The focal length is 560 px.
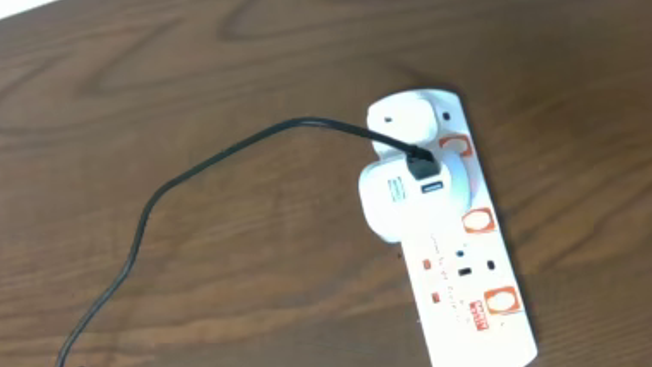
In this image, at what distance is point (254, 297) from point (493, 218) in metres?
0.18

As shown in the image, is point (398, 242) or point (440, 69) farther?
point (440, 69)

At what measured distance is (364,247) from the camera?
0.40 metres

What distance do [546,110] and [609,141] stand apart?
0.160 ft

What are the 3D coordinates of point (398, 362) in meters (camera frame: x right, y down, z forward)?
(0.049, 0.120, 0.366)

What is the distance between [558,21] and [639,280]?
0.20m

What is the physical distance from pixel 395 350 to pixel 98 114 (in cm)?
32.5

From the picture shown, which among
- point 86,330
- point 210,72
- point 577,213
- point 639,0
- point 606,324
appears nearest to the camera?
point 606,324

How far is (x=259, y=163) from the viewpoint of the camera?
442 mm

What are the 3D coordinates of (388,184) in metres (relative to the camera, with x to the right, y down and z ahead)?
(0.040, 0.001, 0.346)

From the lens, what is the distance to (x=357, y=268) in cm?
39.4

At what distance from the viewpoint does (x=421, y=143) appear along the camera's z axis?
0.38 metres

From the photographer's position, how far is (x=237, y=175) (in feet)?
1.46

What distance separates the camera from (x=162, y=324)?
422 mm

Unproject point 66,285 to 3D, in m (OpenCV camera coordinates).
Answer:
(-0.205, 0.082, 0.454)

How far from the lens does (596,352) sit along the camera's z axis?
335mm

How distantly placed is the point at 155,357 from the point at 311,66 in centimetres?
25.4

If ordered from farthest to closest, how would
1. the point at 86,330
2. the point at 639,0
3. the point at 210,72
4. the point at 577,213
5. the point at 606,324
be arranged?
1. the point at 210,72
2. the point at 86,330
3. the point at 639,0
4. the point at 577,213
5. the point at 606,324

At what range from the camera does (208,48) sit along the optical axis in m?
0.49

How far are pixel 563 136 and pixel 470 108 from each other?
69 mm

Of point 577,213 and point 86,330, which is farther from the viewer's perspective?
point 86,330

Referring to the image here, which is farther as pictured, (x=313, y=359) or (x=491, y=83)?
(x=491, y=83)

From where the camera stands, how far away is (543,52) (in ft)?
1.34
